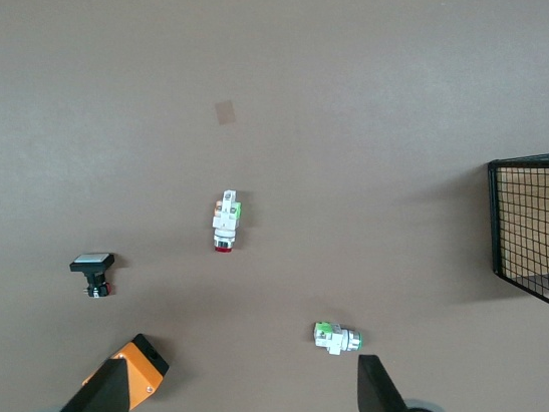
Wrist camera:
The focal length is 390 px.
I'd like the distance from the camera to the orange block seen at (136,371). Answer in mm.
Approximately 509 millimetres
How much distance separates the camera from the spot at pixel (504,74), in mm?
Approximately 504 millimetres
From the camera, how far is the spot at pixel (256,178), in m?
Approximately 0.534 metres
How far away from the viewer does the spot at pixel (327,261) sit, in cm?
Approximately 54.3 centimetres
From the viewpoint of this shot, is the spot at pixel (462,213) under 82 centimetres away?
Yes
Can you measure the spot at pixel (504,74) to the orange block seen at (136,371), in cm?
Approximately 61.8 centimetres
